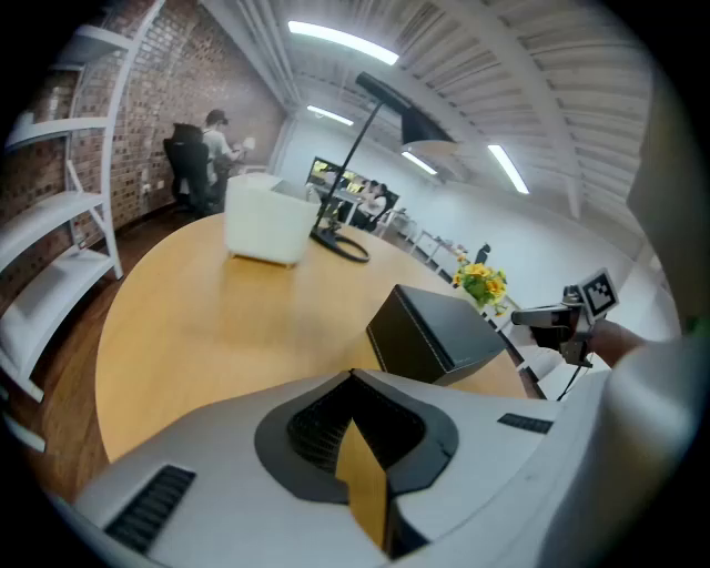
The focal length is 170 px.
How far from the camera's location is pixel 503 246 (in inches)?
110.68

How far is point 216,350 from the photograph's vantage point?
0.446ft

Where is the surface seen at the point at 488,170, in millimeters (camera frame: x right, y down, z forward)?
(3075, -2523, 2846)

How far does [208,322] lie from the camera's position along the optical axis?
0.154 m

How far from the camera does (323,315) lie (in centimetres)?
24.3

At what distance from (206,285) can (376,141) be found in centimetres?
583.0

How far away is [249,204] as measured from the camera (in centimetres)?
19.1

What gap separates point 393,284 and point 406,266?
0.207m

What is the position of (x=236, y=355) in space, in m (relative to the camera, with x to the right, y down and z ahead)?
(-0.120, 0.077, 0.142)

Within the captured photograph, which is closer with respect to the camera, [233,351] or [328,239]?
[233,351]

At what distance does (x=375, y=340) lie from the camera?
9.01 inches

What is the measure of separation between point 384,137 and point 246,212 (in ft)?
19.053

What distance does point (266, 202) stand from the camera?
0.197 meters

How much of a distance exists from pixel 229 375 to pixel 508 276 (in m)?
4.048

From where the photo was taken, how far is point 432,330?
0.543 ft

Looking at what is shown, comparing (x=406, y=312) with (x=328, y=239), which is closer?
(x=406, y=312)

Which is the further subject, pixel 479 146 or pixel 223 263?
pixel 479 146

